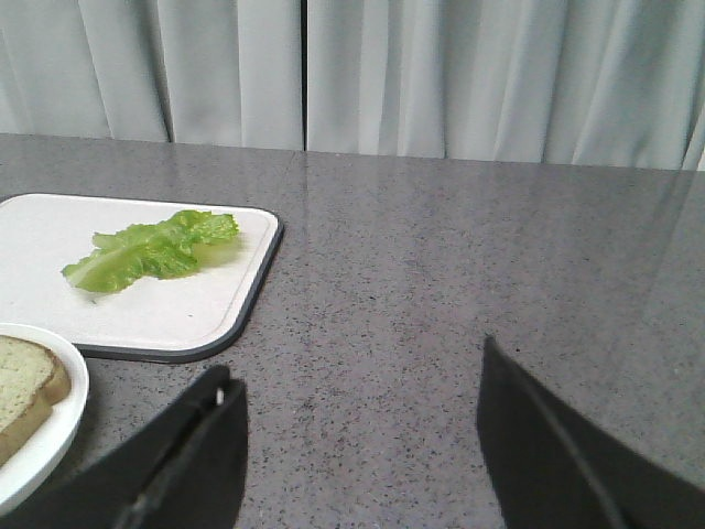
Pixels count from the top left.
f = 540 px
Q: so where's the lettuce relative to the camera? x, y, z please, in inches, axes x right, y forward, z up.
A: -6.8, 19.3, 0.0
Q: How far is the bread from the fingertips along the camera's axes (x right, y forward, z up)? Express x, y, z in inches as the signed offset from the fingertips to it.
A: -7.9, 9.0, -1.9
